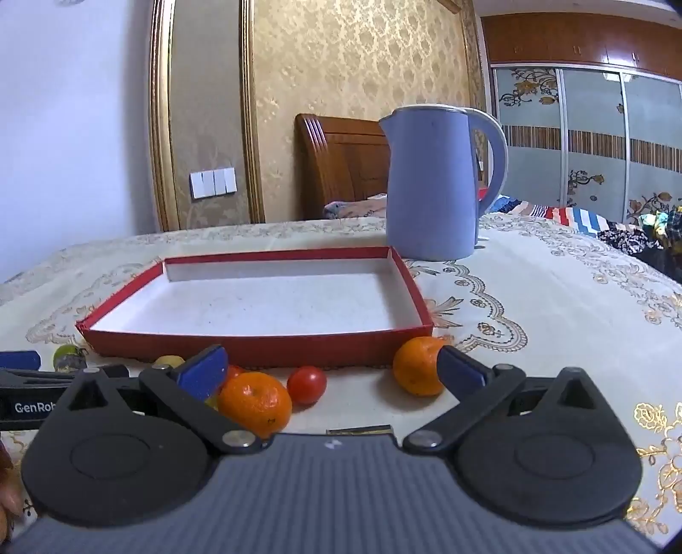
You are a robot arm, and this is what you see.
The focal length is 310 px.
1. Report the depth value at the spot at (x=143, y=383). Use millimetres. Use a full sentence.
The range from the camera to the spot at (x=143, y=383) is 73 millimetres.
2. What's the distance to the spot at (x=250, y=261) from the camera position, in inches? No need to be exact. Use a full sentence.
The spot at (x=250, y=261) is at a depth of 16 inches.
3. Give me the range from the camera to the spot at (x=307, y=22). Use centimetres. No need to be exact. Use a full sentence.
The distance between the lens and the spot at (x=307, y=22) is 119 centimetres.
